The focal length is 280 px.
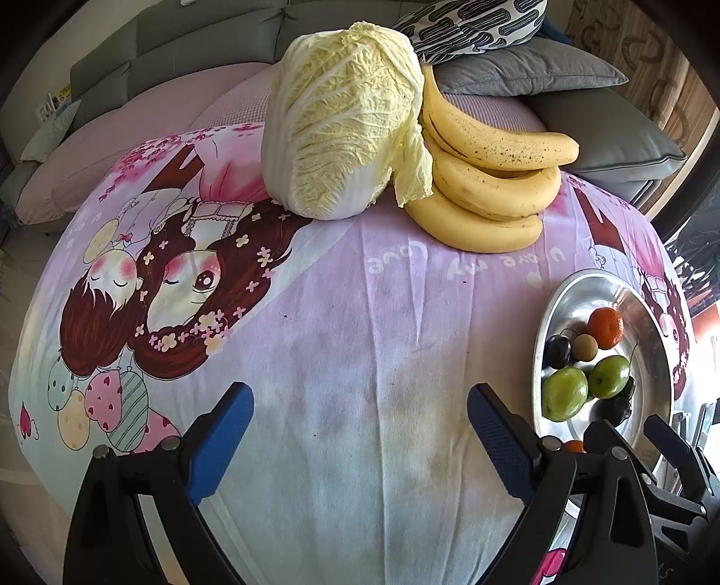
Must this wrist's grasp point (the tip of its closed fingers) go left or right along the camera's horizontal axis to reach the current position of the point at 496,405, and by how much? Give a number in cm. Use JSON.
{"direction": "right", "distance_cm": 5.2}

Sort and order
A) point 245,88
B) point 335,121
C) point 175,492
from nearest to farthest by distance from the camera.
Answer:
point 175,492 < point 335,121 < point 245,88

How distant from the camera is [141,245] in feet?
0.73

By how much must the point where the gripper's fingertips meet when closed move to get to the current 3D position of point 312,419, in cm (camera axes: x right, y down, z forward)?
(-3.1, 4.0, 4.4)

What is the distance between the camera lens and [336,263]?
0.22 m

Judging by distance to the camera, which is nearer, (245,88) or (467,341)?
(467,341)

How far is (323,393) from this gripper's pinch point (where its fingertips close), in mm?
61

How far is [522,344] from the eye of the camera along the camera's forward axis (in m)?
0.20

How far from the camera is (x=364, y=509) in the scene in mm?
148

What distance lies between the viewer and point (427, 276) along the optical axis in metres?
0.22

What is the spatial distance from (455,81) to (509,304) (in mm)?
430

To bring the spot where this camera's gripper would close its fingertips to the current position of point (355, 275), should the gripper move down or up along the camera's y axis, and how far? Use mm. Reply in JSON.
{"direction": "up", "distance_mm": 62}

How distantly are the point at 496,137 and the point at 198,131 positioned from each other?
0.45 m

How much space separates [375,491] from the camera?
0.15 metres

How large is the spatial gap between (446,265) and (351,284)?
0.08 metres

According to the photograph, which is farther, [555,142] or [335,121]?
[555,142]

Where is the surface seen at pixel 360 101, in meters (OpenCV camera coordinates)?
(0.001, -0.114, 0.120)

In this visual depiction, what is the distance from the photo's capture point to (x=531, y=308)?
0.21m

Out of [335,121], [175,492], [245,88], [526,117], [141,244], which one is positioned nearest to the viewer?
[175,492]

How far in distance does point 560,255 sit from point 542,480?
27.6 centimetres

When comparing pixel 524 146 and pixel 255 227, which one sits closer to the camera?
pixel 524 146

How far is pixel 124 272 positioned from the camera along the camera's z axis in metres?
0.21

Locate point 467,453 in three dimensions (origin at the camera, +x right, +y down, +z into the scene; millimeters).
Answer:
(77, 102, 165)

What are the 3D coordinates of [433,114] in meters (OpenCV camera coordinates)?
(0.055, -0.145, 0.162)

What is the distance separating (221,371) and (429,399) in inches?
6.03

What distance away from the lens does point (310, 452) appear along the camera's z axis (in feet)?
0.54

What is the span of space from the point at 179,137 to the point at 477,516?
62.1 centimetres
